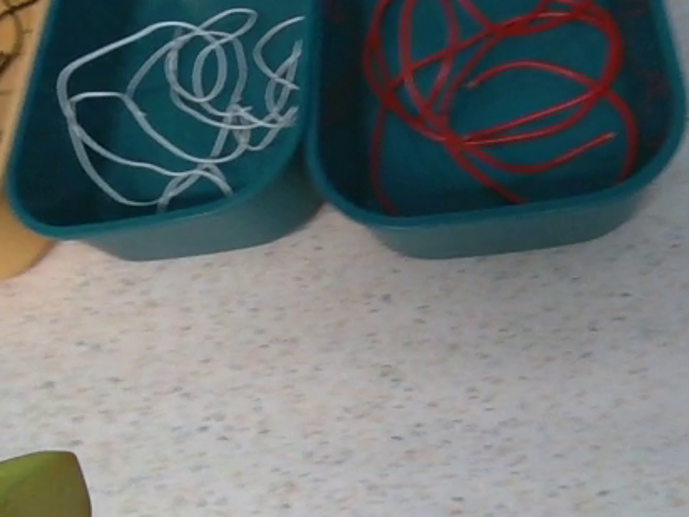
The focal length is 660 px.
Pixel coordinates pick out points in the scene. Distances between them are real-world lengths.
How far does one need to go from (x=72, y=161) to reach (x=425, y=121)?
20.1 cm

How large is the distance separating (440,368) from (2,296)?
0.263 metres

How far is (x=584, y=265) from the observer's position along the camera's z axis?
0.305 metres

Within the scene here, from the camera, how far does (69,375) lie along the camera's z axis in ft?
1.194

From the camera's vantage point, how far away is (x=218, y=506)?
31.2cm

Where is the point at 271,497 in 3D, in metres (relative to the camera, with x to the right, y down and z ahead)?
(-0.033, 0.109, 0.306)

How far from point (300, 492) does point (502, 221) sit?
15.3 cm

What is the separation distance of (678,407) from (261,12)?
335mm

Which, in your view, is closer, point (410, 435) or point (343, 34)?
point (410, 435)

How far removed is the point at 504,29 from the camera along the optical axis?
0.362 meters

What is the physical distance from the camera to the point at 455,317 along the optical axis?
1.029 ft

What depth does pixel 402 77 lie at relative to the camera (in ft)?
1.221

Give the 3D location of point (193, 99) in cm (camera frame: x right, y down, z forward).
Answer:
(-9.2, -9.8, 40.9)

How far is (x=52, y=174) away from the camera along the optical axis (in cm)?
36.6

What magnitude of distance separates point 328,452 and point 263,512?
3.9cm

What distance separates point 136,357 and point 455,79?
8.93 inches

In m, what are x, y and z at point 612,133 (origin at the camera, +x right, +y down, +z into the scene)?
(0.136, -0.063, 0.319)

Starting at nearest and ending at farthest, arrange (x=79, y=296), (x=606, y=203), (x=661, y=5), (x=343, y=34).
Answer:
(x=606, y=203)
(x=661, y=5)
(x=343, y=34)
(x=79, y=296)

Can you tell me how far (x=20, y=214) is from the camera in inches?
12.98

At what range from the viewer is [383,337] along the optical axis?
1.052ft

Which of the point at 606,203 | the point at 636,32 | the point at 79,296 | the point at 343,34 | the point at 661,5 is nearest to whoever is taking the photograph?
the point at 606,203

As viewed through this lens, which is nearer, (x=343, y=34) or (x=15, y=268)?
(x=343, y=34)

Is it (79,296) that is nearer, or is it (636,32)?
(636,32)
